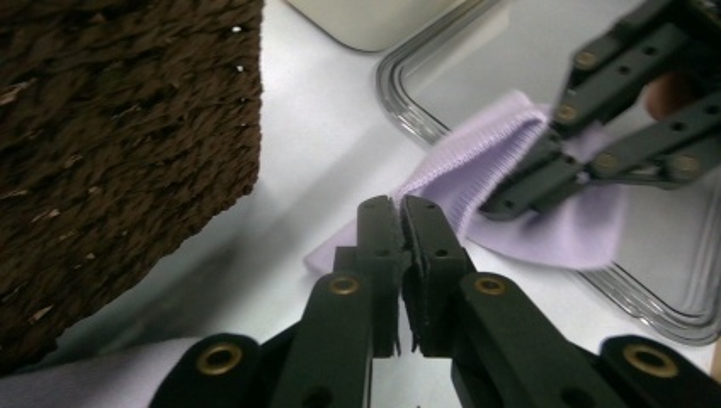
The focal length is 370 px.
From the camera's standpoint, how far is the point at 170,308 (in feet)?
0.393

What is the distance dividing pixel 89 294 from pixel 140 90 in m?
0.067

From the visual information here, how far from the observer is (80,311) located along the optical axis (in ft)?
0.340

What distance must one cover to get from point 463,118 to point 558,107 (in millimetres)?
53

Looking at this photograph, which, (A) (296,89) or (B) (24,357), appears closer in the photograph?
(B) (24,357)

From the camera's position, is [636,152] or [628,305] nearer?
[636,152]

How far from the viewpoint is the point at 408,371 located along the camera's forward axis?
129mm

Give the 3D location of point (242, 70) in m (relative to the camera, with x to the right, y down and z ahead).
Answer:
(-0.030, -0.034, 0.092)

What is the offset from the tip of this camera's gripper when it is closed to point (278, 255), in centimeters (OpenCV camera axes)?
(-4.0, 1.2, 2.3)

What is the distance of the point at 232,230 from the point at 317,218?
3.2 cm

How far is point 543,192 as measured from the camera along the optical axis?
0.446 feet

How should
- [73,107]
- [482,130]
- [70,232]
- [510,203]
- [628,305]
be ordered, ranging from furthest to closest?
[628,305] > [510,203] > [482,130] > [70,232] > [73,107]

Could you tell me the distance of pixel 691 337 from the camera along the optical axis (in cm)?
16.1

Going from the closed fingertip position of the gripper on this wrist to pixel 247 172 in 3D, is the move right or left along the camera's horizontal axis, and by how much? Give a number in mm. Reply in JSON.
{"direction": "left", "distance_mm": 51}

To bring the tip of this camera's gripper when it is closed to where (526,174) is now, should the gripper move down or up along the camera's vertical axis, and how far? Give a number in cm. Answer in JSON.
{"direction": "up", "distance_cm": 1.9}

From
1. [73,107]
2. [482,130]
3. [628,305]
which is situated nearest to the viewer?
[73,107]

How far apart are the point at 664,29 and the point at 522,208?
84 mm

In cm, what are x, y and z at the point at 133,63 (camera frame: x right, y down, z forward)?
(-4.1, -2.5, 6.6)

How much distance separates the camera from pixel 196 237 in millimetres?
132

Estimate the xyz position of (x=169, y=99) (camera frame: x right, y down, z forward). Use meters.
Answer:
(-0.041, -0.022, 0.079)

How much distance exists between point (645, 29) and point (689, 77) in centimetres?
2.6

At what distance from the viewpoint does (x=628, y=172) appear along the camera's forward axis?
0.133m

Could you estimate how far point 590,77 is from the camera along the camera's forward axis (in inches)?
5.78

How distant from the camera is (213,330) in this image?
0.120m

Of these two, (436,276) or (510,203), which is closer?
(436,276)

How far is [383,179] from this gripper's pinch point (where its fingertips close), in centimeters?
5.4

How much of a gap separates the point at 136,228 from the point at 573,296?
0.169 m
